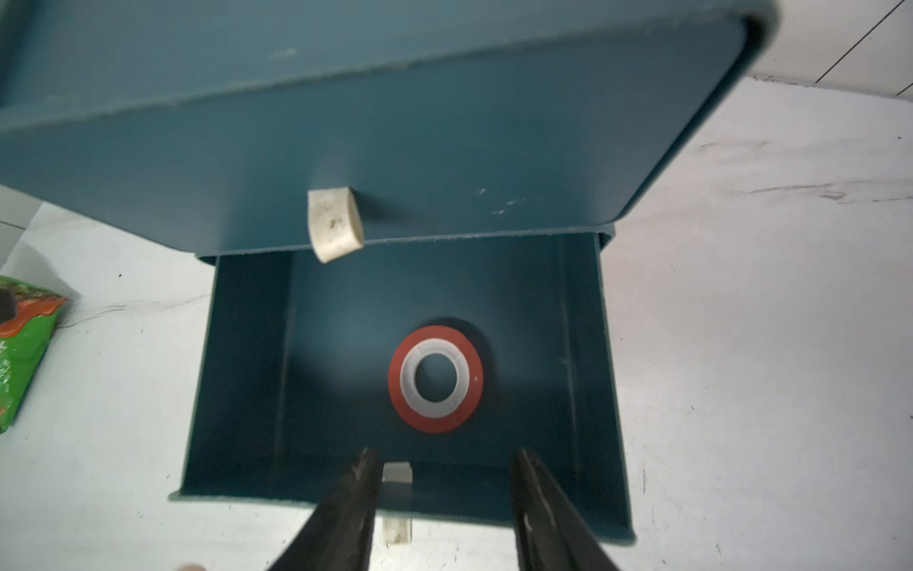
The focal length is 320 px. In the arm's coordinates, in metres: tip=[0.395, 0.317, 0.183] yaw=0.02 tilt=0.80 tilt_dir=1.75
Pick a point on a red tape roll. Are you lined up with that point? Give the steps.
Red tape roll: pixel (423, 423)
Where the gripper would land, going straight down: (481, 425)
Gap right in the picture ≈ -0.022 m
Gap up in the picture ≈ 0.007 m
Picture right, in the arm's axes = (cos(yaw), sin(yaw)) = (cos(0.02), sin(0.02)) = (1.000, 0.020)
Picture up, in the arm's axes = (-sin(yaw), cos(yaw)) = (-0.020, 1.000)
Move = gap right * picture right + gap up * picture up = -0.022 * (1.000, 0.020) + 0.007 * (-0.020, 1.000) = (-0.022, 0.007) m
Goal = tip + move = (0.395, 0.317) + (-0.022, 0.007) = (0.373, 0.324) m
Length of the move = sqrt((-0.022)^2 + 0.007^2) = 0.023 m
Lined up (within 0.02 m)? 0.023 >= 0.02, so no
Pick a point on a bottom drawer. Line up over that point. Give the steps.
Bottom drawer: pixel (309, 324)
Where the gripper would land, going straight down: (481, 425)
Gap right in the picture ≈ -0.090 m
Gap up in the picture ≈ 0.056 m
Picture right, in the arm's axes = (cos(yaw), sin(yaw)) = (cos(0.02), sin(0.02)) = (1.000, 0.020)
Picture up, in the arm's axes = (-sin(yaw), cos(yaw)) = (-0.020, 1.000)
Move = gap right * picture right + gap up * picture up = -0.090 * (1.000, 0.020) + 0.056 * (-0.020, 1.000) = (-0.091, 0.054) m
Goal = tip + move = (0.395, 0.317) + (-0.091, 0.054) = (0.304, 0.371) m
Length of the move = sqrt((-0.091)^2 + 0.054^2) = 0.106 m
Already lined up (within 0.02 m)? 0.106 >= 0.02, so no
